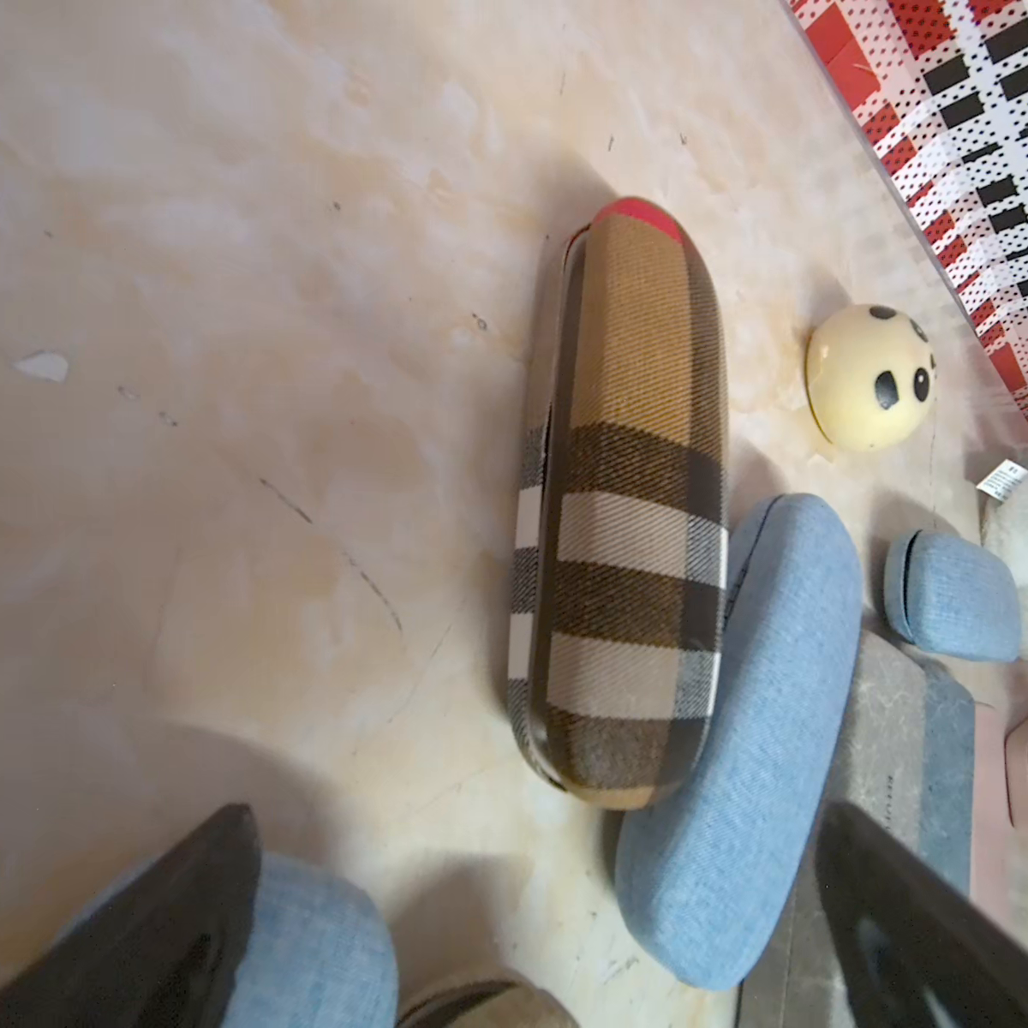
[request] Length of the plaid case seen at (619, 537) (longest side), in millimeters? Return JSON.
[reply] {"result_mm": 151}
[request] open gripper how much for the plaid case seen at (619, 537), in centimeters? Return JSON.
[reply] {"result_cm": 5.7}
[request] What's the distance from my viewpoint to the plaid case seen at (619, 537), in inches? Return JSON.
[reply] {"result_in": 5.5}
